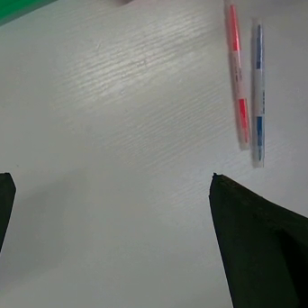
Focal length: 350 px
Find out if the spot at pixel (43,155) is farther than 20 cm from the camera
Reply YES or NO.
YES

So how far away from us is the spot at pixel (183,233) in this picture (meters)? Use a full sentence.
The camera sees the spot at pixel (183,233) at a depth of 0.361 m.

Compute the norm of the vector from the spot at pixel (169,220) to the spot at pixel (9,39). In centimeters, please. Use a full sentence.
A straight line from the spot at pixel (169,220) to the spot at pixel (9,39) would be 22.4 cm long.

